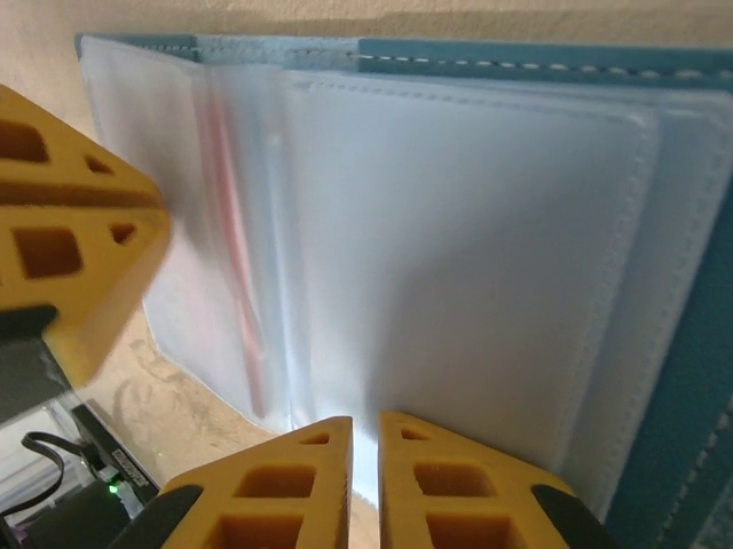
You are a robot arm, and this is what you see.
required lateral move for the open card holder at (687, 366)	right
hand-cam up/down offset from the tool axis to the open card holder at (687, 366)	0.038 meters up
